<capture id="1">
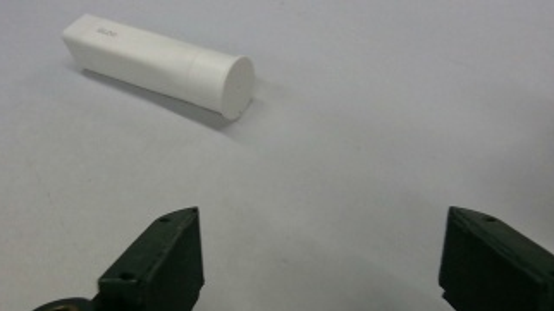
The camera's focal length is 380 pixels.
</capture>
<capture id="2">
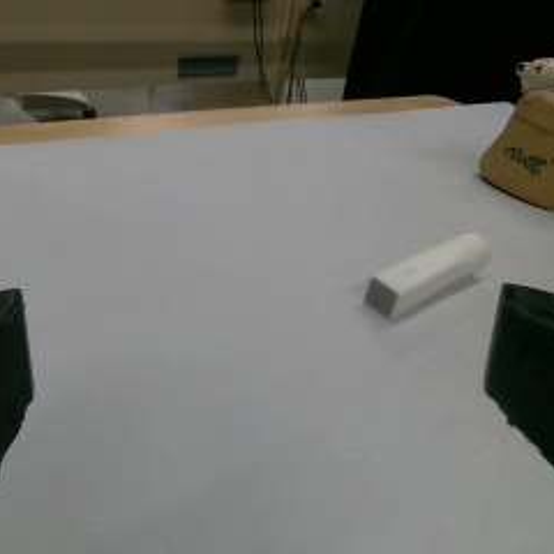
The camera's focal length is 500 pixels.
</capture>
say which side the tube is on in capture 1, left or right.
left
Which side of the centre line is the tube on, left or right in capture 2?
right
